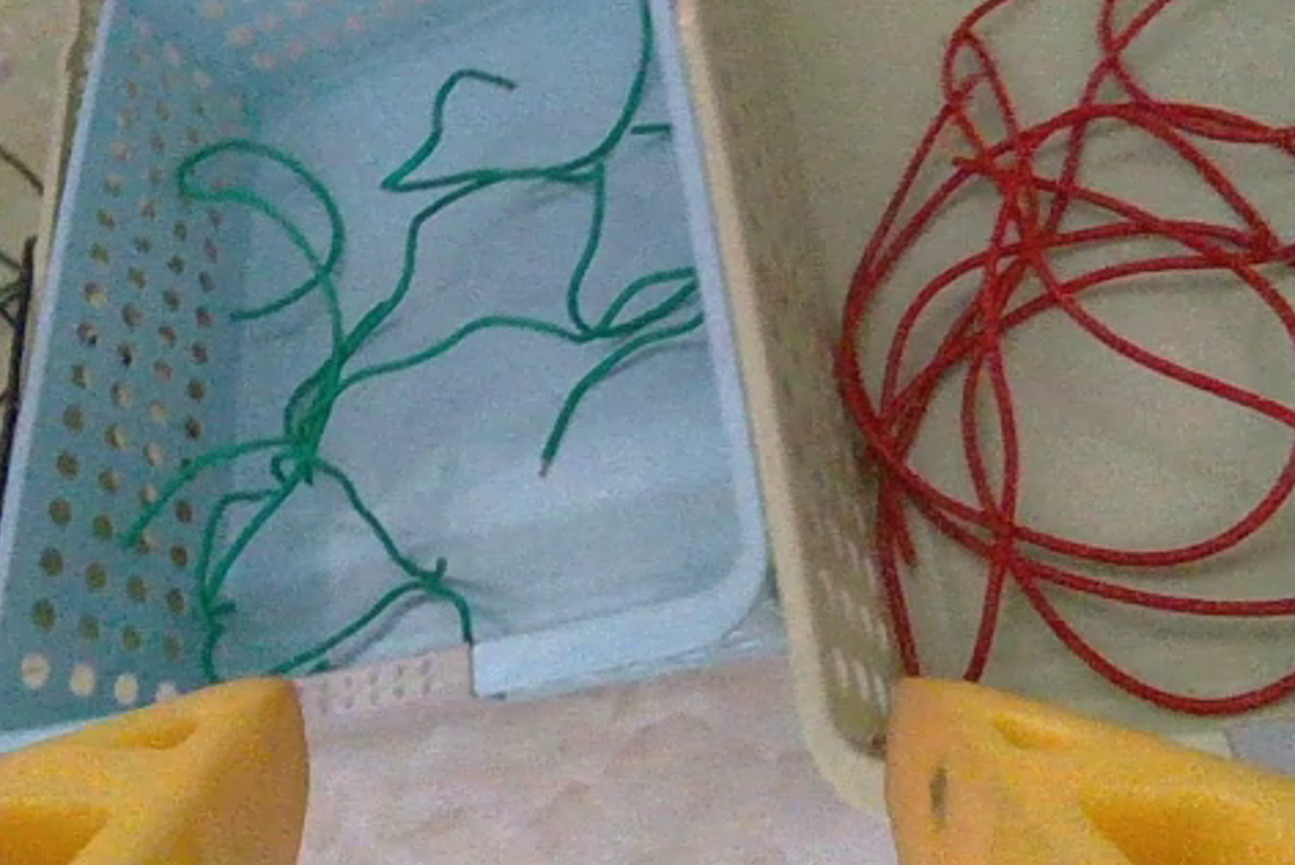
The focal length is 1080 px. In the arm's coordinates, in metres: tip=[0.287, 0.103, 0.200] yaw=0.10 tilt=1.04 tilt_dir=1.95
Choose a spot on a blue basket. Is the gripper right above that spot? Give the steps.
Blue basket: at (83, 481)
Going straight down, the gripper lands at: (946, 859)
Offset right in the picture ~ -0.221 m
Offset up in the picture ~ 0.104 m
Picture right, in the arm's axes = (cos(yaw), sin(yaw)) = (cos(0.10), sin(0.10)) = (0.995, 0.100)
Picture up, in the arm's axes = (-sin(yaw), cos(yaw)) = (-0.100, 0.995)
Move = offset right * picture right + offset up * picture up = -0.221 * (0.995, 0.100) + 0.104 * (-0.100, 0.995) = (-0.230, 0.081) m
New position = tip + move = (0.287, 0.103) + (-0.230, 0.081) = (0.057, 0.184) m
Distance to move = sqrt((-0.230)**2 + 0.081**2) = 0.244 m
Lined up (within 0.02 m)? 0.244 >= 0.02, so no
